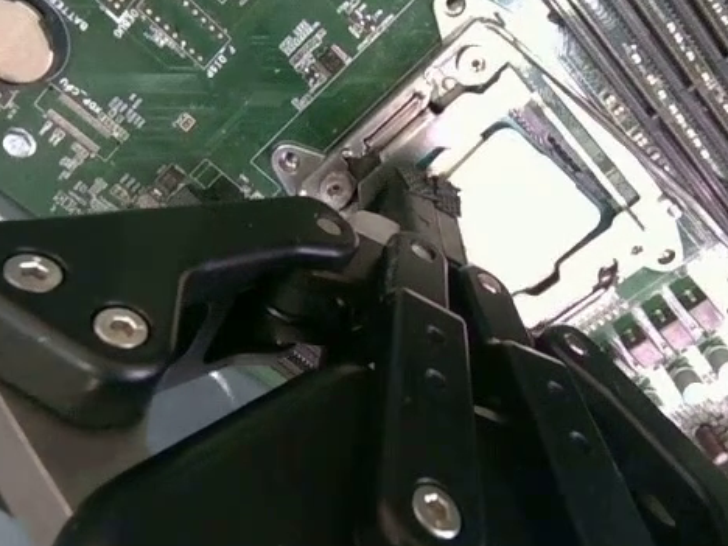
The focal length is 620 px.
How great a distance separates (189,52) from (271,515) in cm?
11.9

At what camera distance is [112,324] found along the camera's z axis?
71 mm

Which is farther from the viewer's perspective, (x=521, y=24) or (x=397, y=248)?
(x=521, y=24)

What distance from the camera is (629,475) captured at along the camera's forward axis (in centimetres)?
9.8

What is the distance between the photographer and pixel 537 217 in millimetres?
160

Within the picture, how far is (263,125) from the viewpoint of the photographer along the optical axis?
0.16 meters

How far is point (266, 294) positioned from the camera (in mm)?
106

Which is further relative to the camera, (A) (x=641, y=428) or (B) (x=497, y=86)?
(B) (x=497, y=86)

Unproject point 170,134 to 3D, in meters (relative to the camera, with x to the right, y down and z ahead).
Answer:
(-0.050, -0.036, 0.157)

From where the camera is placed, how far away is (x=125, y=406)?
0.229 ft

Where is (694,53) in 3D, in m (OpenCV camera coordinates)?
(0.080, -0.053, 0.144)

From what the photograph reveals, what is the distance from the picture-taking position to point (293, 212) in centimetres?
10.9

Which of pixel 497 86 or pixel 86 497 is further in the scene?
pixel 497 86

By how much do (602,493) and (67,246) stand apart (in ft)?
0.24

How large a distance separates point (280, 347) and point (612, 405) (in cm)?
5.7

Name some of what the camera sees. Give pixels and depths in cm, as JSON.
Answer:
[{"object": "coin cell battery", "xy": [8, 38], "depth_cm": 13.9}]

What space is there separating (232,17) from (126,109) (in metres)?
0.04

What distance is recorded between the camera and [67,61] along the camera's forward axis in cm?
14.8
